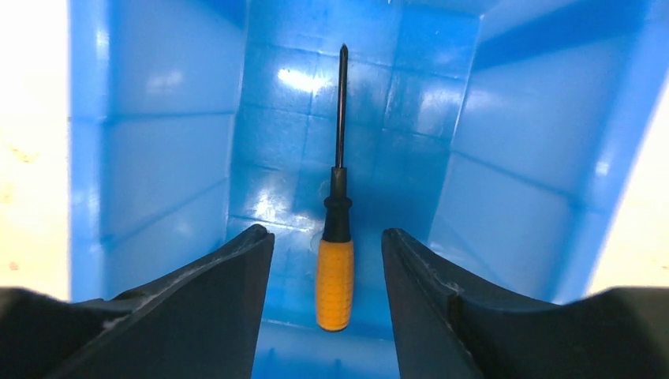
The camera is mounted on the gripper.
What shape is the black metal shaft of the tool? Long, thin and straight
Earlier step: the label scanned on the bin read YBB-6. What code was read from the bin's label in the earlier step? YBB-6
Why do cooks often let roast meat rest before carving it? Resting helps the meat keep its juices when it is cut.
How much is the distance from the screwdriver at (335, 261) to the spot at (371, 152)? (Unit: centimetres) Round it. Approximately 6 cm
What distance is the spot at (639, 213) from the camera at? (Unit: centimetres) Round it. Approximately 21 cm
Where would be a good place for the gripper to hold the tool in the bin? Around its orange handle
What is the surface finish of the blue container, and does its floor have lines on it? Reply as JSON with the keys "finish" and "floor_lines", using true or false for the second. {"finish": "glossy", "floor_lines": true}
